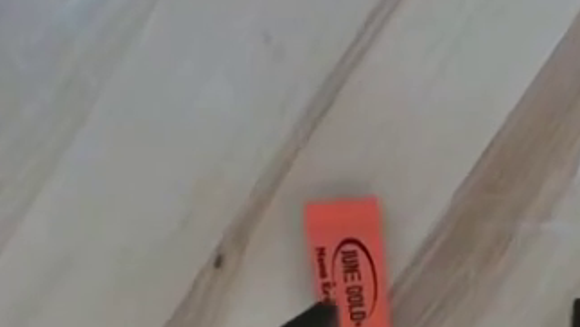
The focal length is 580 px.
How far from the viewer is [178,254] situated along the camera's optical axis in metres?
0.167

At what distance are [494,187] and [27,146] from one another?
0.126 metres

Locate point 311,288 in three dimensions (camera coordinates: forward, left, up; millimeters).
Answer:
(165, -6, -36)

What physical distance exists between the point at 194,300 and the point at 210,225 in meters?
0.022

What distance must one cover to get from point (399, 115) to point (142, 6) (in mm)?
72

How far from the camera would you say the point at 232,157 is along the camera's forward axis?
164 millimetres

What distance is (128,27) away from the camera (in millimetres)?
164

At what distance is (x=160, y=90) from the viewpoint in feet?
0.538

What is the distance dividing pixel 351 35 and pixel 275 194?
0.048 meters

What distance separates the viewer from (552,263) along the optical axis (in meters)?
0.162

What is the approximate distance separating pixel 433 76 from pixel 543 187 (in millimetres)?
46

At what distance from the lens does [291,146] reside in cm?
16.3

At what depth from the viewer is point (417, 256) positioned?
0.164 meters

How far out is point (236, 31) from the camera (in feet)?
0.532

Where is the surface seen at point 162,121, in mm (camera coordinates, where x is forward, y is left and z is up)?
(165, 33, 11)

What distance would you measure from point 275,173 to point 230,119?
0.019m

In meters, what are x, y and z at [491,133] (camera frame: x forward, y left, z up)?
(0.160, -0.057, 0.009)

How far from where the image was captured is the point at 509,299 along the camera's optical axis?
163 mm
